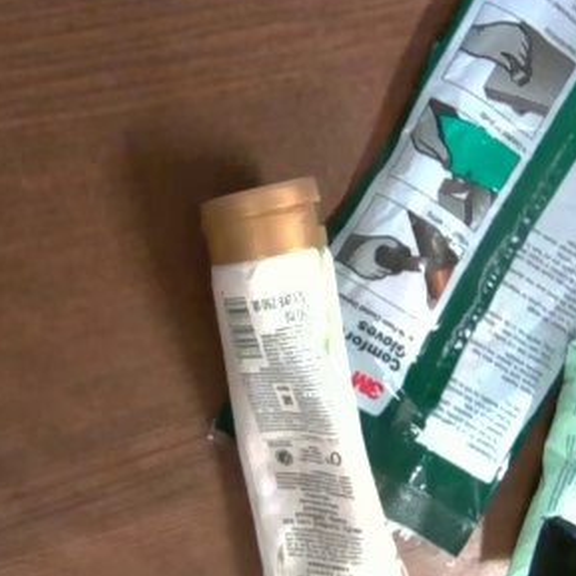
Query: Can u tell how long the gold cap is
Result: Roughly 4.2 centimeters at its longest.
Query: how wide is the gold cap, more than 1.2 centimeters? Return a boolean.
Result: True
